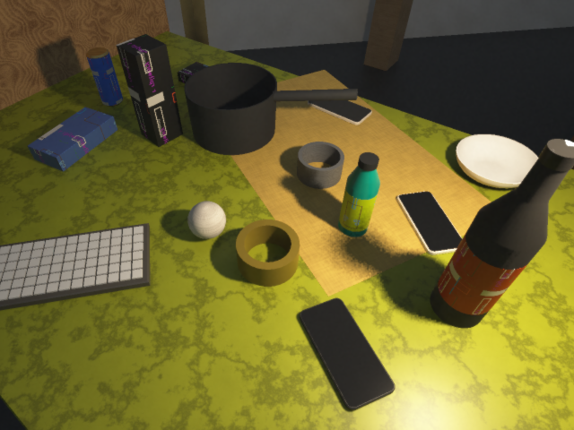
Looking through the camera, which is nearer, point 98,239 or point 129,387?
point 129,387

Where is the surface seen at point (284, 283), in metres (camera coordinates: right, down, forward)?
(-0.004, 0.111, 0.642)

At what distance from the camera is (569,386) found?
555 mm

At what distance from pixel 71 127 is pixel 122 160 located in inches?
5.81

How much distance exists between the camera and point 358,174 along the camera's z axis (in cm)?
62.8

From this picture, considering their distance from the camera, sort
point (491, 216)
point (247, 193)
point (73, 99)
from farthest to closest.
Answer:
point (73, 99) → point (247, 193) → point (491, 216)

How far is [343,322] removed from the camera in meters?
0.592

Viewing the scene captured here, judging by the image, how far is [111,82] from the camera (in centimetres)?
93.8

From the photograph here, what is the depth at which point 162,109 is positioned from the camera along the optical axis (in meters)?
0.826

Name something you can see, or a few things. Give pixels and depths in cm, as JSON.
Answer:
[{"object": "box", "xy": [151, 88], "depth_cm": 77.6}, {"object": "ball", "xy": [206, 219], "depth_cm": 65.2}]

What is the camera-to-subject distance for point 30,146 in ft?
2.627

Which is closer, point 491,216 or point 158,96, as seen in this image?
point 491,216

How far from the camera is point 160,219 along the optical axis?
725 mm

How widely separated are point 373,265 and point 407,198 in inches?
6.90

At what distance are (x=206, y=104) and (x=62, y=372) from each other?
0.655m

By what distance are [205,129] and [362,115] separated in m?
0.383

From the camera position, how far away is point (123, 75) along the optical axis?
42.86 inches

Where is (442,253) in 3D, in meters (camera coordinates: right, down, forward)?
(0.262, 0.065, 0.694)
